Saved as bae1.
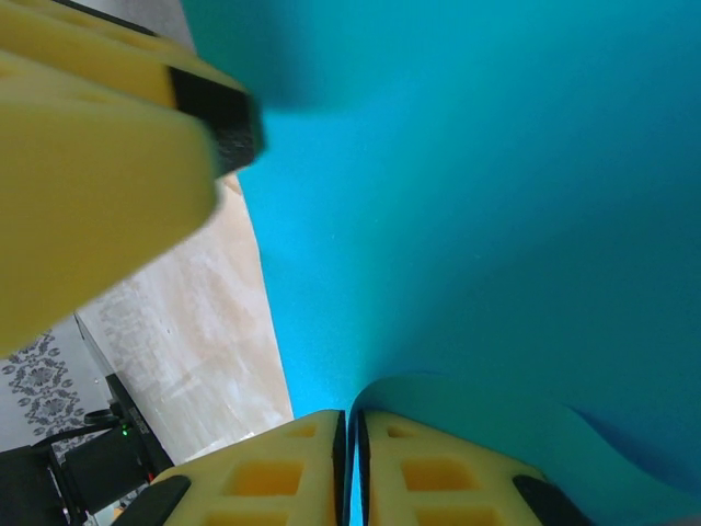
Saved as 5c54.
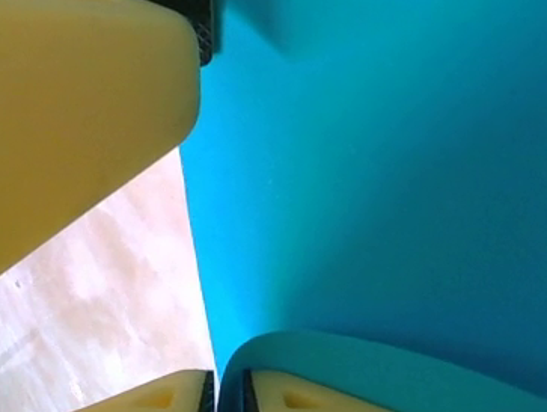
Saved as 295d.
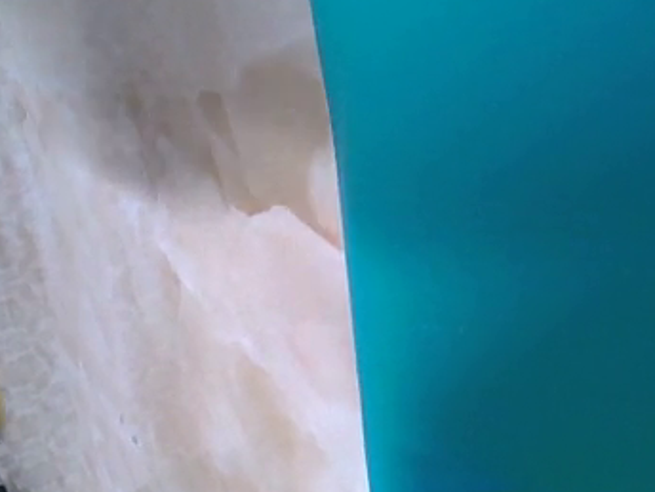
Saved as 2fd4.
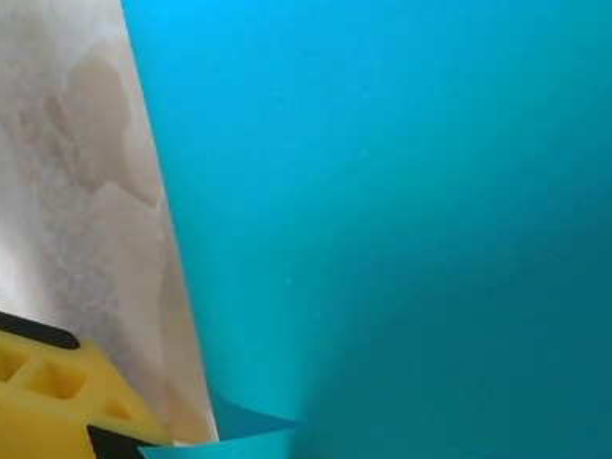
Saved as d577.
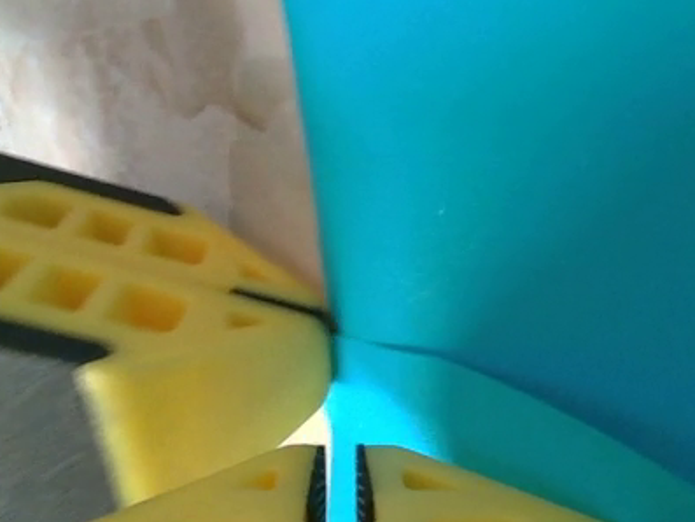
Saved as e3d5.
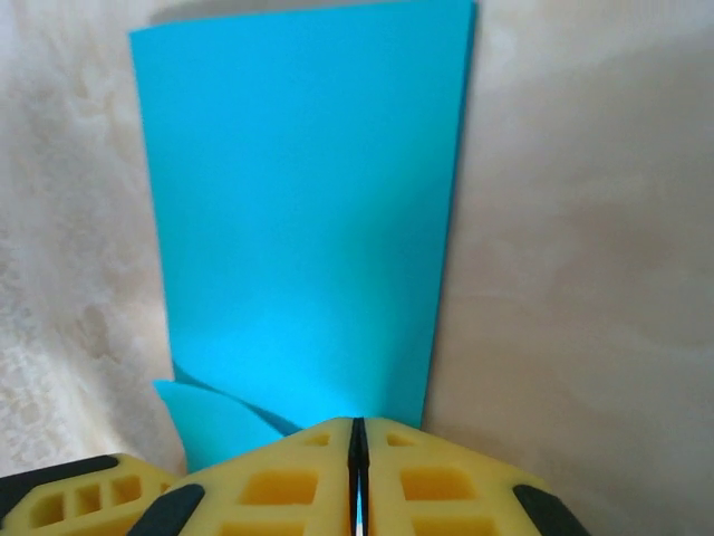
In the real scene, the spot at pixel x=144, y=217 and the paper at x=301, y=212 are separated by 3.1 in, point to point.
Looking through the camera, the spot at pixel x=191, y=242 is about 5.1 in away.
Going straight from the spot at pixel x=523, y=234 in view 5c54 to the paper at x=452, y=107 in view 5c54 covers 0.6 in.
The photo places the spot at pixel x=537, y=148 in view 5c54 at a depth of 2.4 in.
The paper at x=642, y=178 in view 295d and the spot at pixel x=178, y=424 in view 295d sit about 5.7 in from each other.
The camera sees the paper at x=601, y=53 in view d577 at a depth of 2.7 in.
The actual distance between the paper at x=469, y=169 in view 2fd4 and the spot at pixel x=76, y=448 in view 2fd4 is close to 3.5 in.
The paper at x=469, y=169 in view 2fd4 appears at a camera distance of 2.3 in.
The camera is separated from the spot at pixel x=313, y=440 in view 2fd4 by 3.5 in.
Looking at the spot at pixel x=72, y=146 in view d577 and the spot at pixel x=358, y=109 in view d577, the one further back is the spot at pixel x=72, y=146 in view d577.
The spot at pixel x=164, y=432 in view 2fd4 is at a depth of 4.4 in.
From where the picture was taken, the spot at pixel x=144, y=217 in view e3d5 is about 5.9 in away.
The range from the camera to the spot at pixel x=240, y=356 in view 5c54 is 3.6 in.
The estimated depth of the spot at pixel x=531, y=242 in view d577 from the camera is 3.2 in.
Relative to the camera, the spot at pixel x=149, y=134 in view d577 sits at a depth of 6.2 in.
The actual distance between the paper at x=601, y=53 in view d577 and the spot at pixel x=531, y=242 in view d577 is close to 0.9 in.
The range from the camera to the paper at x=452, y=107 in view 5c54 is 2.6 in.
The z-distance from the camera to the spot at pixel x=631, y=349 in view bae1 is 2.0 in.
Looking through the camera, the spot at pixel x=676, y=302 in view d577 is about 2.8 in away.
